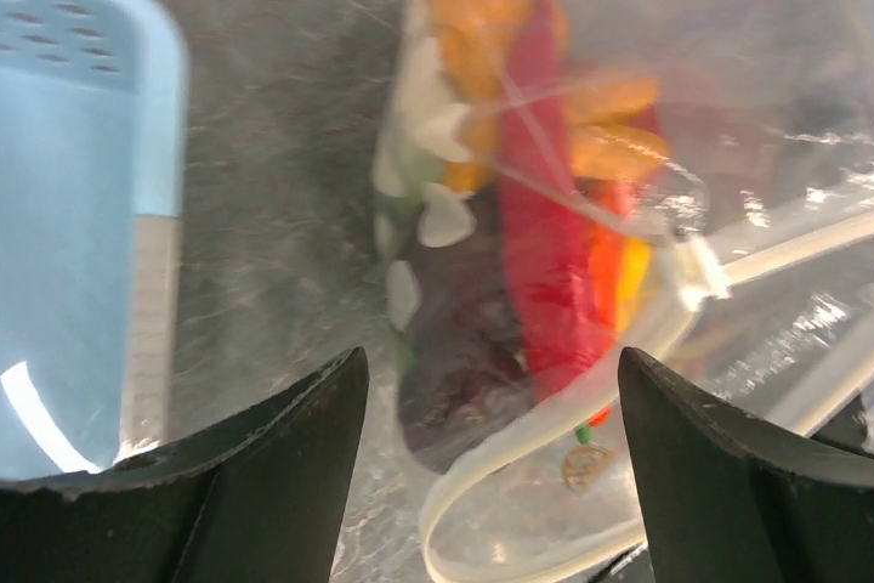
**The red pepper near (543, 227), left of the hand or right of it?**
right

